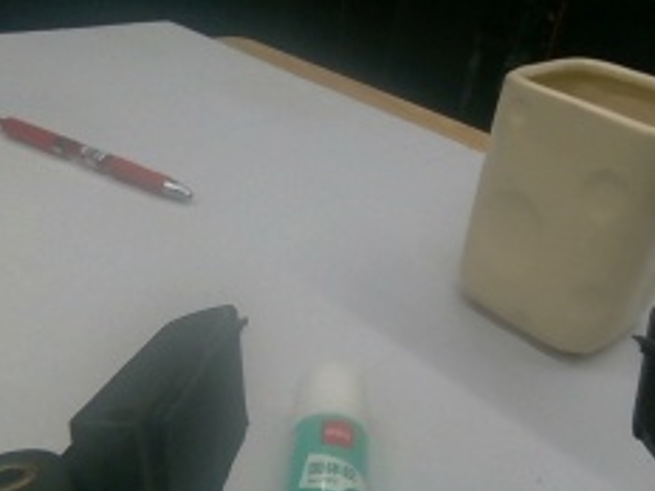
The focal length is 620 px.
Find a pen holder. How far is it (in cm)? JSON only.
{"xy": [611, 139], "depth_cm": 22.4}
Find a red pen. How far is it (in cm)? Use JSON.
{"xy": [23, 131], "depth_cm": 37.0}
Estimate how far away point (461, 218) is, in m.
0.38
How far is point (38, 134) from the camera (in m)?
0.37
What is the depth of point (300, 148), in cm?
43.2
